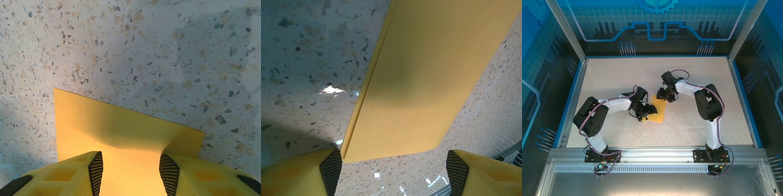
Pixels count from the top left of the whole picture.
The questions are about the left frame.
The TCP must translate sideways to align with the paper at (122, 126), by 0.7 cm left.
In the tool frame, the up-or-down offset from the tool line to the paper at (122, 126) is 1.5 cm up.
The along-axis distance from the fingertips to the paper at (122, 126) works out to 1.0 cm.
